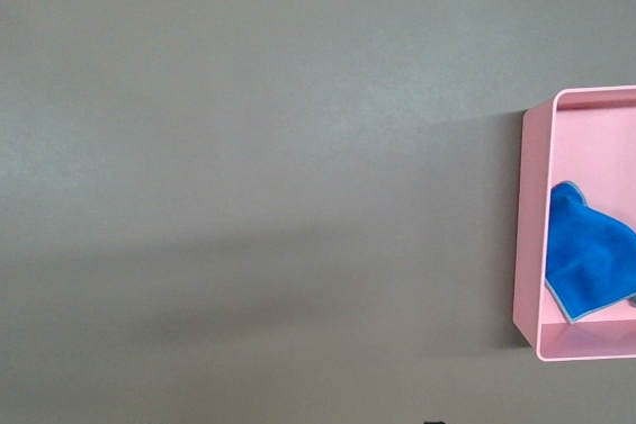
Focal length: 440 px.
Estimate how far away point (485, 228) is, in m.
0.606
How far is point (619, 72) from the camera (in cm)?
55.1
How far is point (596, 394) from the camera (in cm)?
66.5
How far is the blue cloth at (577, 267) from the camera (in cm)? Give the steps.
Physical size ≈ 12.8 cm
Endpoints: (553, 294), (618, 222)
Size in the image = √((618 − 553)² + (294 − 222)²) = 97 px
Distance = focal length × physical size / size in the image = 440 × 12.8 / 97 = 58.1 cm
